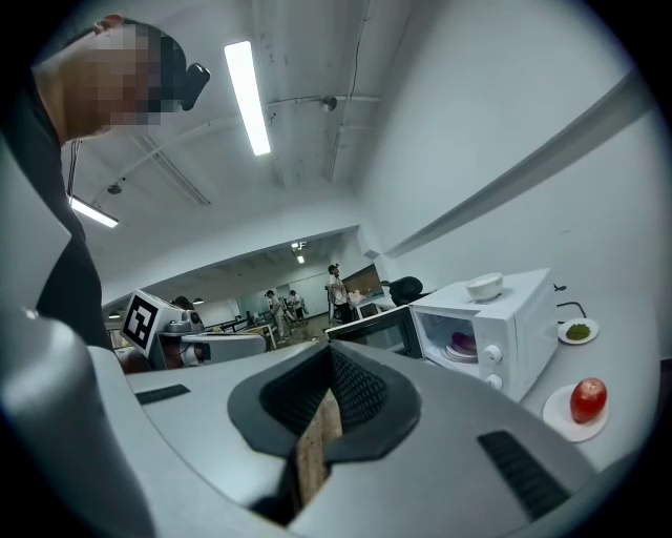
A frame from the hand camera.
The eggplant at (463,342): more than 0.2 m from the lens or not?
Yes
